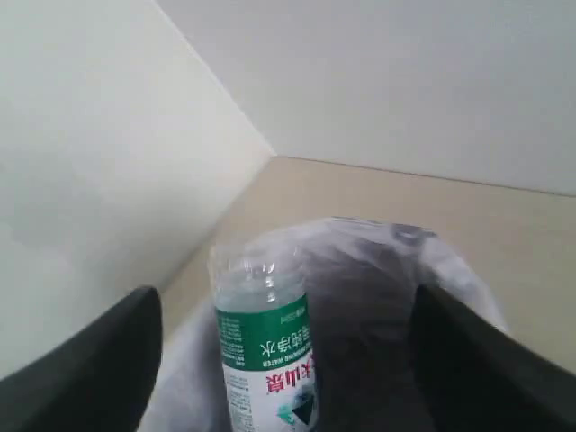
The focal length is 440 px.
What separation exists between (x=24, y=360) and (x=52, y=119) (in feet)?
1.207

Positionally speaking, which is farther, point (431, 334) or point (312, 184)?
point (312, 184)

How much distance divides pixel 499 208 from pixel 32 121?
622 millimetres

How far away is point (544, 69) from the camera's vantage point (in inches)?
15.70

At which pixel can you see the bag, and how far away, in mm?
(387, 298), 347 mm

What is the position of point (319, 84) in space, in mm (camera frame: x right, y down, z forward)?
(45, -158, 619)

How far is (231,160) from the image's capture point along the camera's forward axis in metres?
0.854

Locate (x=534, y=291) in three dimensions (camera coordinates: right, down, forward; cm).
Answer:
(26.3, 10.0, 47.6)

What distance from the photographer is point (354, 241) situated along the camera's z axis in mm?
329

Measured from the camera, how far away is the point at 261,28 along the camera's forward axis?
1.922 feet

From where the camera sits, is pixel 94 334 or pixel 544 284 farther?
pixel 544 284

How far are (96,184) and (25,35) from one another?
8.68 inches

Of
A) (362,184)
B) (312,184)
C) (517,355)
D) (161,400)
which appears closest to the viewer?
(517,355)

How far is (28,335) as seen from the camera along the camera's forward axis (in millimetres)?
672

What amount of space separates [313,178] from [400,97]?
305 mm

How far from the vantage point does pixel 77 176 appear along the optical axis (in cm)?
65.9

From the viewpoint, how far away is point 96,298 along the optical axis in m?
0.736

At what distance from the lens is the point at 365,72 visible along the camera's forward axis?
0.539 m
